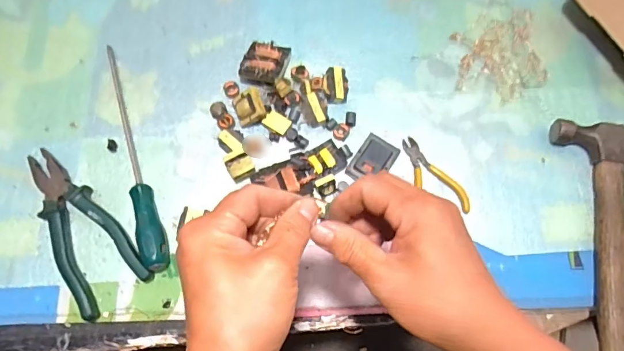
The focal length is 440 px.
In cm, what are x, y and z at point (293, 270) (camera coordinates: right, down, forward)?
(-1.0, 5.2, 24.0)

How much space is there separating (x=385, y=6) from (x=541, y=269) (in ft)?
1.212

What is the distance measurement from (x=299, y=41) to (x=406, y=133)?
179 mm

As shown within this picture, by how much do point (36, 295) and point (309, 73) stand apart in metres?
0.394

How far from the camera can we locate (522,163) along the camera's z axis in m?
0.500

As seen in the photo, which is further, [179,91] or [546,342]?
[179,91]

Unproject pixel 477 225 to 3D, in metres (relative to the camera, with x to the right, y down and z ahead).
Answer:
(0.184, 0.055, 0.486)

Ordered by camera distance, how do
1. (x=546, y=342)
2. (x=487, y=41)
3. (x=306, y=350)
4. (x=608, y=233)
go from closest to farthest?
(x=546, y=342) < (x=608, y=233) < (x=487, y=41) < (x=306, y=350)

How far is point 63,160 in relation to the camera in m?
0.510

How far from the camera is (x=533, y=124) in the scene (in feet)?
1.678

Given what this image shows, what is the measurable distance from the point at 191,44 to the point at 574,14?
487 mm

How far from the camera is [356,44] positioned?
559 millimetres

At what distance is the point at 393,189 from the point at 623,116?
409 mm

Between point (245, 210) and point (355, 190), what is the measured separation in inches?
2.82

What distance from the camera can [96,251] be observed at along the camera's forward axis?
1.583 ft

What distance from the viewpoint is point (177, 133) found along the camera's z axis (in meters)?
0.522

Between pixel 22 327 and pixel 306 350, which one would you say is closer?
pixel 22 327

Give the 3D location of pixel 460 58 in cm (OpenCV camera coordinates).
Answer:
(18.1, -14.3, 53.3)

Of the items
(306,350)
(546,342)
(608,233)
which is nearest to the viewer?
(546,342)

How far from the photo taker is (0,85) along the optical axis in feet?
1.791

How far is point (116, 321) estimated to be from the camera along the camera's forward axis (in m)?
0.470

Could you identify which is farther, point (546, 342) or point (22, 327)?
point (22, 327)

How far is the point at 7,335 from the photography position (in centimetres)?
46.7
